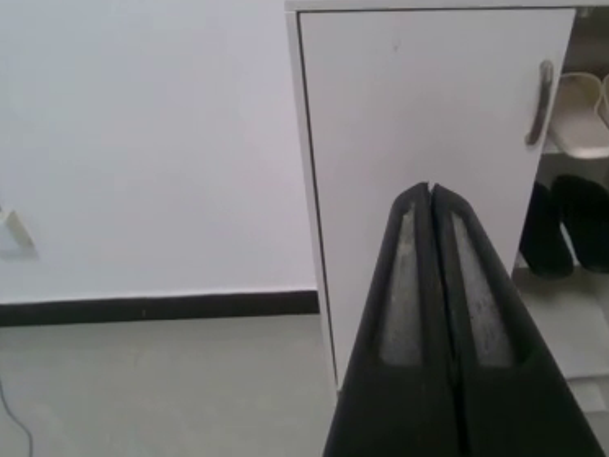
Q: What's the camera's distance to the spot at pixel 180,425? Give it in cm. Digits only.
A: 101.9
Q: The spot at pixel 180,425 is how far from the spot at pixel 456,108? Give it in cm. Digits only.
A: 79.4
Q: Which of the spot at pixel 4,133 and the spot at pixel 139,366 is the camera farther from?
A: spot at pixel 139,366
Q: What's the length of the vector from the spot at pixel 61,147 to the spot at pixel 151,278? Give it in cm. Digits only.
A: 31.6
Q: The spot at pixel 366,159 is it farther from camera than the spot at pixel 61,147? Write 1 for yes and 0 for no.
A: 0
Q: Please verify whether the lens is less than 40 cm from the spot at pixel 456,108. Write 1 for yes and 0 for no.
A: 0
